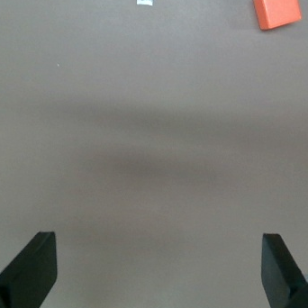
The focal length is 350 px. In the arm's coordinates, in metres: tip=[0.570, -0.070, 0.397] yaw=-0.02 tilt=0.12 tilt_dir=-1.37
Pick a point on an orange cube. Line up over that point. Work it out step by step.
Orange cube: pixel (278, 7)
Where the gripper would land: (168, 95)
Gap right in the image ≈ 0.162 m
Gap up in the image ≈ 0.130 m
Image right, in the arm's axes = (cos(yaw), sin(yaw)) = (cos(-0.02), sin(-0.02)) = (1.000, -0.020)
Image up, in the arm's axes = (-sin(yaw), cos(yaw)) = (0.020, 1.000)
Move = gap right × image right + gap up × image up = 0.162 × (1.000, -0.020) + 0.130 × (0.020, 1.000) = (0.165, 0.127) m
Target = tip + move = (0.570, -0.070) + (0.165, 0.127) = (0.735, 0.057) m
Distance to move = √(0.165² + 0.127²) = 0.208 m
Lined up to begin with (within 0.02 m)? 0.208 ≥ 0.02, so no
